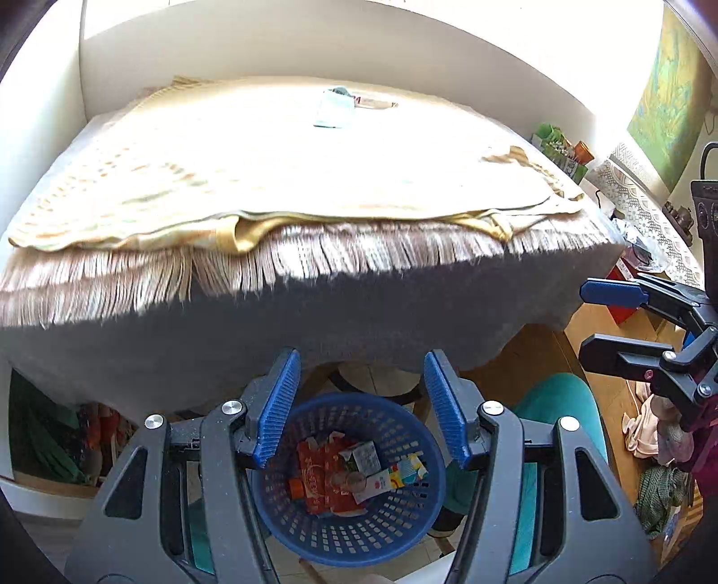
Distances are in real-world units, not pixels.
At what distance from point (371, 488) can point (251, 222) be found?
0.470m

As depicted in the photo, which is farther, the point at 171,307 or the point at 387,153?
the point at 387,153

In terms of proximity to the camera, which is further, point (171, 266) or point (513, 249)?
point (513, 249)

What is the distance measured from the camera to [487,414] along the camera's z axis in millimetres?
71

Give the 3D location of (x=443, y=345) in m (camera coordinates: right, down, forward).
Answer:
(0.086, 0.063, 0.273)

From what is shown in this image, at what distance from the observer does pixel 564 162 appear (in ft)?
1.835

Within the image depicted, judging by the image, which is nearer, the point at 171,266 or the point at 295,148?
the point at 171,266

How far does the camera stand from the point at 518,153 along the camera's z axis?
10.54 inches

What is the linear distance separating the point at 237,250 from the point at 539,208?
243mm

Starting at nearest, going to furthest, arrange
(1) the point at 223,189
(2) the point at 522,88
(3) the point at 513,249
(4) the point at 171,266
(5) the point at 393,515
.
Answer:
(4) the point at 171,266 → (1) the point at 223,189 → (3) the point at 513,249 → (5) the point at 393,515 → (2) the point at 522,88

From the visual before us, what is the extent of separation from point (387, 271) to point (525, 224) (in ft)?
0.419

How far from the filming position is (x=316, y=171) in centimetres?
15.7

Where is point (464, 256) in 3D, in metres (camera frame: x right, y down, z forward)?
(0.063, -0.017, 0.157)

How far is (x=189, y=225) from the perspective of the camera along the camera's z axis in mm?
113

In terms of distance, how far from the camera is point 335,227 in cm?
13.8

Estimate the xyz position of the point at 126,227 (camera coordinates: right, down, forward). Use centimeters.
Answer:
(-13.1, -3.2, 11.2)

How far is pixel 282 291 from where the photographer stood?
12.4 cm

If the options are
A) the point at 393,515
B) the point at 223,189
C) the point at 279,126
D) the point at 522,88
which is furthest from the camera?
the point at 522,88

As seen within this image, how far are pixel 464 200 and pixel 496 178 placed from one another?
7.3cm

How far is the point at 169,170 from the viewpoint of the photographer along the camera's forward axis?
0.141m

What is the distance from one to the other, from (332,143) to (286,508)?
524mm

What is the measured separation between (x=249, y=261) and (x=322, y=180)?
0.066m

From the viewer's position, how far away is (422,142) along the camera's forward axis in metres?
0.226
